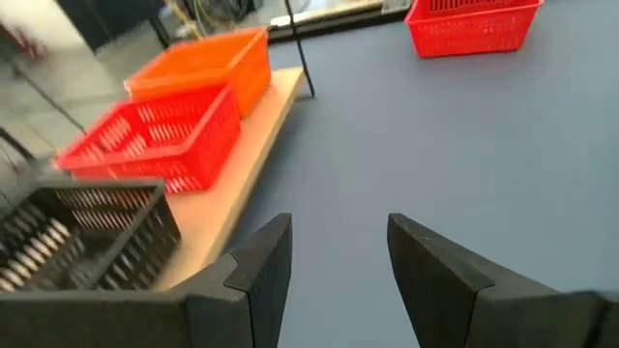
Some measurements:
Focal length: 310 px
If the wrist turned the camera toward the black basket near (x=91, y=236), would it be turning right or left?

left

With pixel columns counted from the left edge, is the centre column minus the orange basket near (x=205, y=53)'s column positive or negative?

positive

